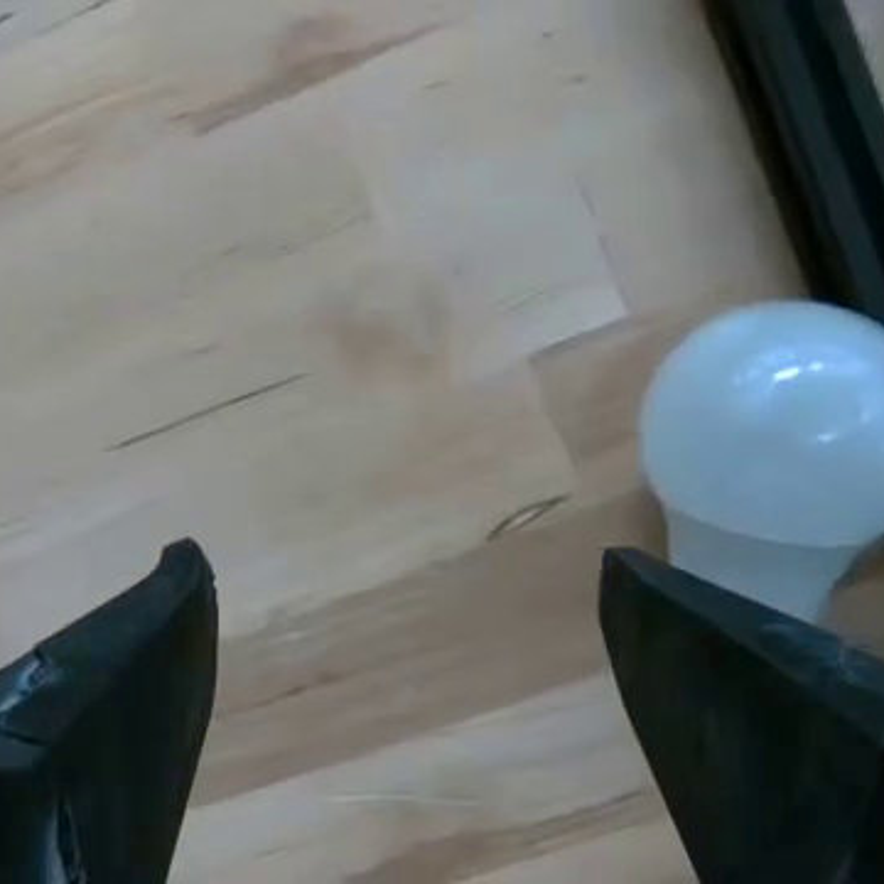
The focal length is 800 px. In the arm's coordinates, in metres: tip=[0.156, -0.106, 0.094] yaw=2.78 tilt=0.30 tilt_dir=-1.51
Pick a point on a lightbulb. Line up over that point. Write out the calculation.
Lightbulb: at (794, 418)
Spot straight below the gripper: (425, 476)
Offset right in the picture ≈ 0.079 m
Offset up in the picture ≈ 0.020 m
Picture right, in the arm's axes = (cos(yaw), sin(yaw)) = (cos(2.78), sin(2.78)) = (-0.935, 0.354)
Picture up, in the arm's axes = (-sin(yaw), cos(yaw)) = (-0.354, -0.935)
Move = offset right × picture right + offset up × picture up = 0.079 × (-0.935, 0.354) + 0.020 × (-0.354, -0.935) = (-0.081, 0.009) m
New position = tip + move = (0.156, -0.106) + (-0.081, 0.009) = (0.075, -0.097) m
Distance to move = √((-0.081)² + 0.009²) = 0.081 m
Lined up to begin with (within 0.02 m)? 0.081 ≥ 0.02, so no
